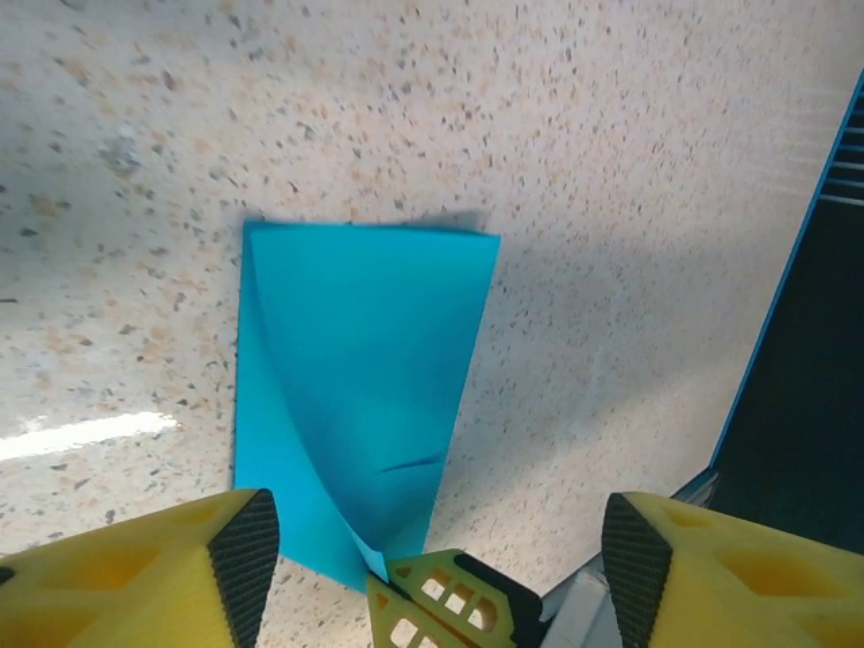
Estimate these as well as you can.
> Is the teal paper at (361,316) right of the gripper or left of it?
left
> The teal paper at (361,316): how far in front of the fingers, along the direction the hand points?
about 8.9 centimeters
